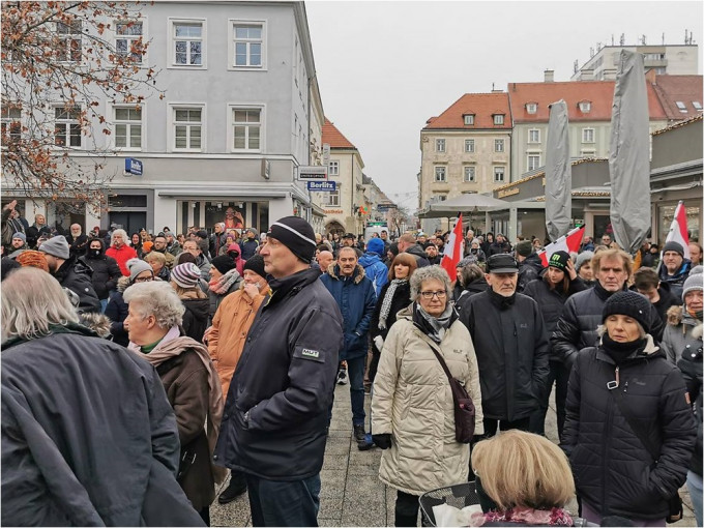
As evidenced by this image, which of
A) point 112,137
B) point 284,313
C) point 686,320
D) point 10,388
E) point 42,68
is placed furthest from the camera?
point 112,137

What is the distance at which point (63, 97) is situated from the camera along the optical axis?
8570 millimetres

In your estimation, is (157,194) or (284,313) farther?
(157,194)

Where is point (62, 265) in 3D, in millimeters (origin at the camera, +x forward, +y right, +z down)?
(6801, -3261, 18)

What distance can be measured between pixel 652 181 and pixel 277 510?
51.4ft

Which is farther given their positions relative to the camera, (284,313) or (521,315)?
(521,315)

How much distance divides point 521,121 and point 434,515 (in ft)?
247

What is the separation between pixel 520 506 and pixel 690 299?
284 centimetres

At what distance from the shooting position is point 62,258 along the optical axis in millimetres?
6531

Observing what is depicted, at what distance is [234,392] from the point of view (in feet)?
10.3

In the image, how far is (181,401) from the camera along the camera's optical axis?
3141 millimetres

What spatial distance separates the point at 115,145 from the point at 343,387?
750 inches

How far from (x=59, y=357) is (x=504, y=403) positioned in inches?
134

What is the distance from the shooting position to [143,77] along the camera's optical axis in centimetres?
2245

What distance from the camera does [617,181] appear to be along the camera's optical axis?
7.25 m

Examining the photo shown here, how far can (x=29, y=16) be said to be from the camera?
7.36 m

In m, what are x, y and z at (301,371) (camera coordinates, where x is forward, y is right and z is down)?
(2.90, -0.24, 0.51)

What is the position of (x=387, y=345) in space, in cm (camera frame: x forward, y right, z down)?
(390, 23, 53)

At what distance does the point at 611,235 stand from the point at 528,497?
16.7 meters

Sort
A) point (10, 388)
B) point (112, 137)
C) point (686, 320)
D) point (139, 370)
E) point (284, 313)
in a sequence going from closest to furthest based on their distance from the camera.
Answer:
point (10, 388), point (139, 370), point (284, 313), point (686, 320), point (112, 137)

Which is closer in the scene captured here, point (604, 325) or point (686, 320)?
point (604, 325)

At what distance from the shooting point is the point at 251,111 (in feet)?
79.6

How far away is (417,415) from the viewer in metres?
3.77
